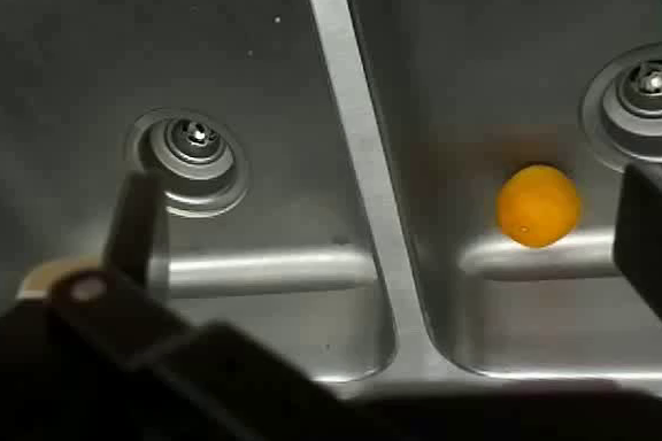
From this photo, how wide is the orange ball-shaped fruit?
Roughly 2.3 in.
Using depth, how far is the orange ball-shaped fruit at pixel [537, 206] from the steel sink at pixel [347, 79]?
approx 8.3 in
